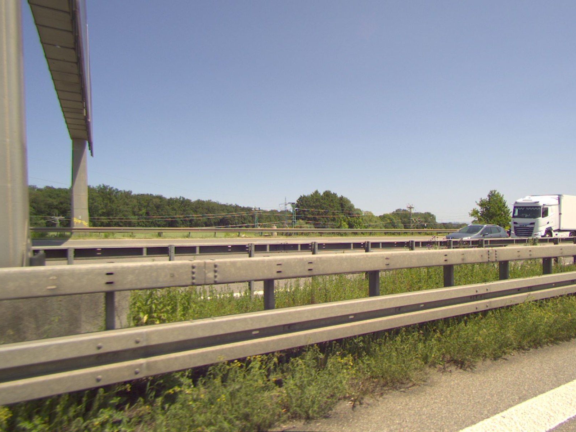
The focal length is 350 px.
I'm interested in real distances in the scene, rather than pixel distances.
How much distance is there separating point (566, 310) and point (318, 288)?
330cm

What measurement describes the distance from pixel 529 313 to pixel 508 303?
3.15 feet

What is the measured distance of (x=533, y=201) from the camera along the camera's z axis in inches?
1204

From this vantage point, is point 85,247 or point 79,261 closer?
point 79,261

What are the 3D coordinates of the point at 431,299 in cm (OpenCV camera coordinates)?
(162, 91, 397)

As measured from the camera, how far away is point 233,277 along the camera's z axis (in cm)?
289

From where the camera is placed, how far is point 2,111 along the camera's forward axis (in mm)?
3262

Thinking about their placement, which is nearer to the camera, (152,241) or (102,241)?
(102,241)

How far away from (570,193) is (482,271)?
3362cm

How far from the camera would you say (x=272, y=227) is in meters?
30.0

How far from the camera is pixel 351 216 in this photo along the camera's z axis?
40174 mm

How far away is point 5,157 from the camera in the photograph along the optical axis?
3.23m

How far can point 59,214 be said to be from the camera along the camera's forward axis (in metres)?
74.3

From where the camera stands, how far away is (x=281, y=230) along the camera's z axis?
30.8 meters

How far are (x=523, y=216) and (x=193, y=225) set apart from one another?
92.7 feet

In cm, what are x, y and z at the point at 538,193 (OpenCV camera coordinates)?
(2184, -190, 3061)

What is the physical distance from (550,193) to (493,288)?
1322 inches

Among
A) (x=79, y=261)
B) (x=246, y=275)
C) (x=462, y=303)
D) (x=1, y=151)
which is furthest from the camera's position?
(x=462, y=303)

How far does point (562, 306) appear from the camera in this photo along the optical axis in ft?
15.5

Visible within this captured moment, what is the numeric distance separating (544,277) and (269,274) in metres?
4.47

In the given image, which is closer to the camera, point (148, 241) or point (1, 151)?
point (1, 151)

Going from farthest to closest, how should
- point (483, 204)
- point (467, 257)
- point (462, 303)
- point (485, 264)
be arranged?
point (483, 204) → point (485, 264) → point (467, 257) → point (462, 303)

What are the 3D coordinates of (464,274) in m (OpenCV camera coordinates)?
(3.05, 0.97, 6.09)
